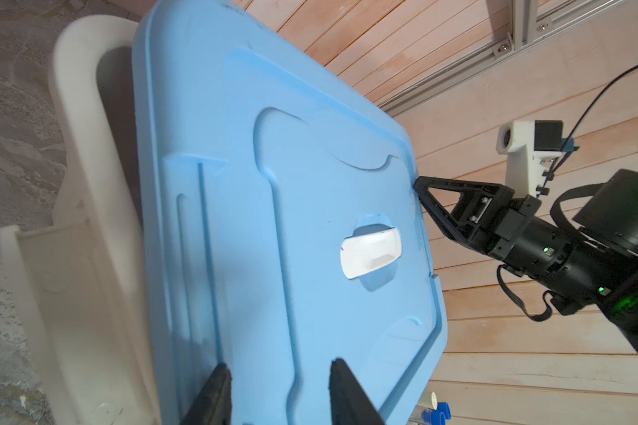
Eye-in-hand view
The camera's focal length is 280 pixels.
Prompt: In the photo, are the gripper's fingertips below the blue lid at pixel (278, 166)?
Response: Yes.

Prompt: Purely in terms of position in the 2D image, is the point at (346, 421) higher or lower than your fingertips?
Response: Lower.

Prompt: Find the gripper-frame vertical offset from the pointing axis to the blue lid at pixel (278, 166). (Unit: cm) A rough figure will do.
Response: Up 5 centimetres.

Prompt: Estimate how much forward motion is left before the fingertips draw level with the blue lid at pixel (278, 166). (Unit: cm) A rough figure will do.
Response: 7 centimetres.

